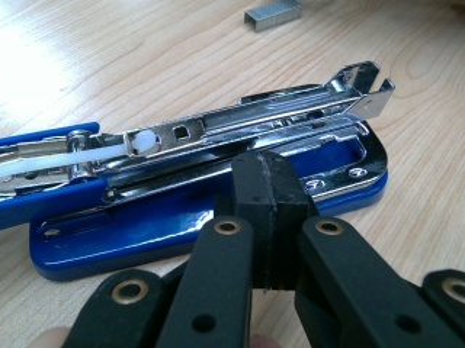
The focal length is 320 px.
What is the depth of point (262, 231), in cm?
6.9
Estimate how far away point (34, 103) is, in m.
0.151
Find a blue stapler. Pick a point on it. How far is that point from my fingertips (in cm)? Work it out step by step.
Where the fingertips would meet: at (254, 179), depth ≈ 11.2 cm
Blue stapler: at (112, 192), depth ≈ 9.9 cm
Forward = object depth - fingertip depth = 9.9 - 11.2 = -1.3 cm
Right of the fingertips ≈ -4.6 cm
Down from the fingertips ≈ 0.4 cm
Straight-line distance = √(forward² + right² + down²) = √((-1.3)² + (-4.6)² + 0.4²) = 4.8 cm
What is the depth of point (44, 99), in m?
0.153
